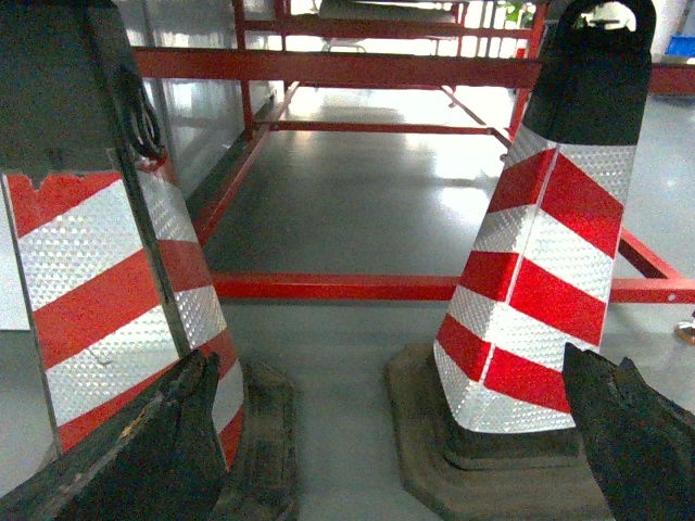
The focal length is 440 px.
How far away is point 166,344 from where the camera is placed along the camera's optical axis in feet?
1.410

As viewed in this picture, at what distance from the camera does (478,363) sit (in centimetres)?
59.2

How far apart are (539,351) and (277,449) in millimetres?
396

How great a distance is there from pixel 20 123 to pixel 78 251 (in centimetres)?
11.0

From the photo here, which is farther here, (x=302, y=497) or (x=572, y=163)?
(x=302, y=497)

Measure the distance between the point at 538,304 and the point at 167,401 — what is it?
53.5cm

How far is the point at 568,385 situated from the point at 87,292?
16.31 inches

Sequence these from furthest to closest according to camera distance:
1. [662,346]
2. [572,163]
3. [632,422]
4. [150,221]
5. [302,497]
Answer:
[662,346] > [302,497] > [572,163] > [150,221] > [632,422]

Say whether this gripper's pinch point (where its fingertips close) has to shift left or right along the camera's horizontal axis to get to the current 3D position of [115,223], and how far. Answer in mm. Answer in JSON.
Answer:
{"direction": "left", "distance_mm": 221}

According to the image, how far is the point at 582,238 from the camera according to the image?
20.23 inches

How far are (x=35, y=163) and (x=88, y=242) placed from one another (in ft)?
0.244

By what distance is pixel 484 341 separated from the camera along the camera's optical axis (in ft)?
1.899

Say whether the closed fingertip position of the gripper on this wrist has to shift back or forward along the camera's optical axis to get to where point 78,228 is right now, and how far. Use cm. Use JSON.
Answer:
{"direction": "forward", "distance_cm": 28.0}

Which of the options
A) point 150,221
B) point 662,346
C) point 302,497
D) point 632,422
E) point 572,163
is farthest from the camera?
point 662,346

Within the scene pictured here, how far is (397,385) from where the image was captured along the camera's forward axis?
2.617 feet

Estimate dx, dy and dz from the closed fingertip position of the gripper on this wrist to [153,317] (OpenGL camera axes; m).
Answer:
(-0.205, -0.023, -0.320)

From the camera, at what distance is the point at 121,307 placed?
411 mm

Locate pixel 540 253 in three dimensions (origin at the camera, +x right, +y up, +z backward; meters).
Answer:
(0.216, 0.020, -0.518)

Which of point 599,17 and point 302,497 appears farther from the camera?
point 302,497

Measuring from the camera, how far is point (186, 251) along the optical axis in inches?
18.42

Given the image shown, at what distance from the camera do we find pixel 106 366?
1.402ft

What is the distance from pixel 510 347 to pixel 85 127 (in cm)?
52.1

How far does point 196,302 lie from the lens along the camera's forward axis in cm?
47.6

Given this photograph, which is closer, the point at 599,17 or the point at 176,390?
the point at 176,390

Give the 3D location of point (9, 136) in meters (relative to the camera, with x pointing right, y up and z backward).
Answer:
(-0.274, 0.106, -0.343)

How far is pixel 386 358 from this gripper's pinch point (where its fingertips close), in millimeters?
805

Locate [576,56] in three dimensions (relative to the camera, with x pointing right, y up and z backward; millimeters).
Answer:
(224, 220, -448)
